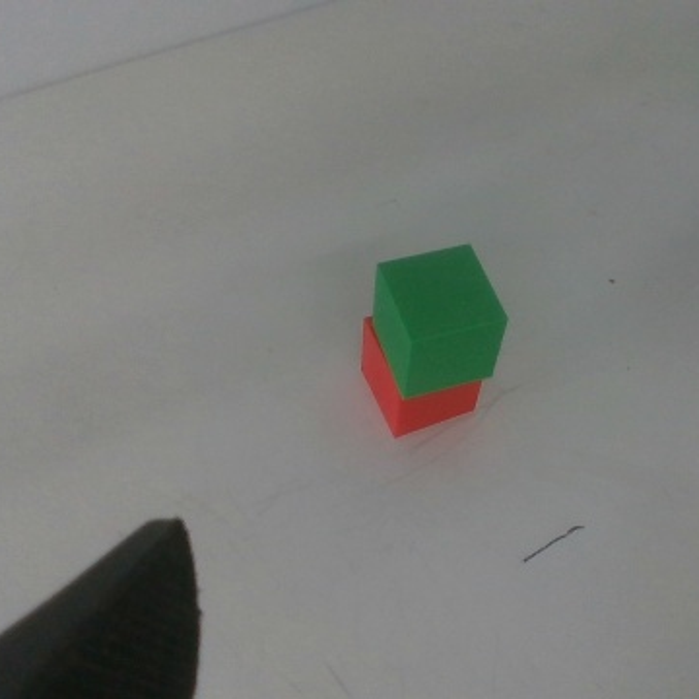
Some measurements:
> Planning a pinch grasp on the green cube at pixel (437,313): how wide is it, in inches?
about 2.6 inches
